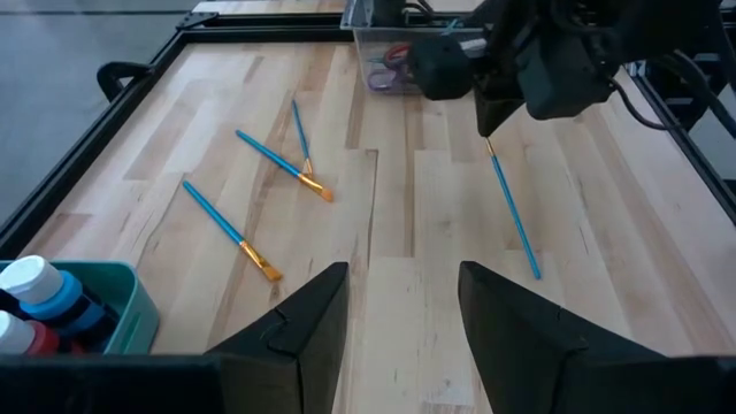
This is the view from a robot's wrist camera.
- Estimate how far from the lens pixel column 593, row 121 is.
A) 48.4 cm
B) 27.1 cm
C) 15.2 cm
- A) 48.4 cm
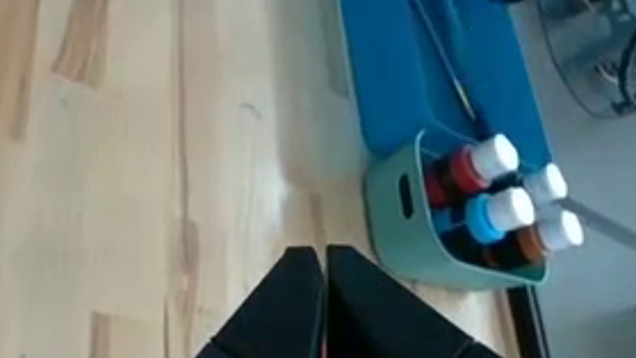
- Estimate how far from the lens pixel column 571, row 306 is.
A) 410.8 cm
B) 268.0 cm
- B) 268.0 cm
